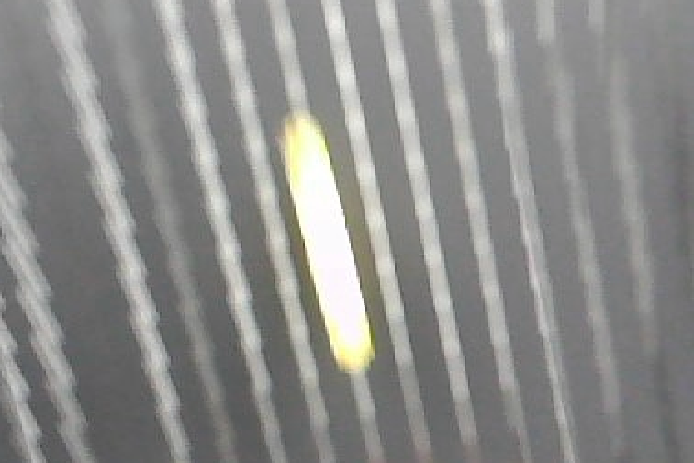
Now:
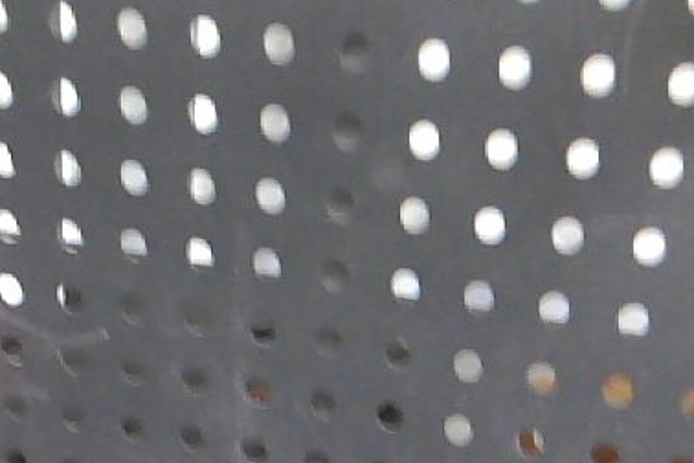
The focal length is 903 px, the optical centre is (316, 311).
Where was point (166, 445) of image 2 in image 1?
out of view
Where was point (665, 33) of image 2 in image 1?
[256, 234]
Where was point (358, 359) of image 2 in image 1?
out of view
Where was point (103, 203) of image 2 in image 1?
out of view
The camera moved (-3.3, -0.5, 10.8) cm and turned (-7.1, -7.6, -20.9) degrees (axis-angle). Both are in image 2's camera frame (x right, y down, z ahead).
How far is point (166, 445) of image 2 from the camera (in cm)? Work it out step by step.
Same point in image 1: out of view, so can't triangulate
Depth ≈ 23.4 cm
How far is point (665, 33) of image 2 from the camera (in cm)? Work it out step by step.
Same point in image 1: (256, 234)
Lens distortion: small
Without the rotation = (256, 234) rotated by (7.1, 7.6, 20.9) degrees = (426, 127)
Parallax in x = 426 - 665 = -239 px
Pixels from centre = 426 - 316 = 110 px
Depth = (focal length * move right - pixels from centre * move ahead) / parallax = (903 * (-3.3) - 110 * 10.8) / (-239) = (-2979.9 - 1188) / (-239) = -4167.9 / (-239) = 17.4 cm
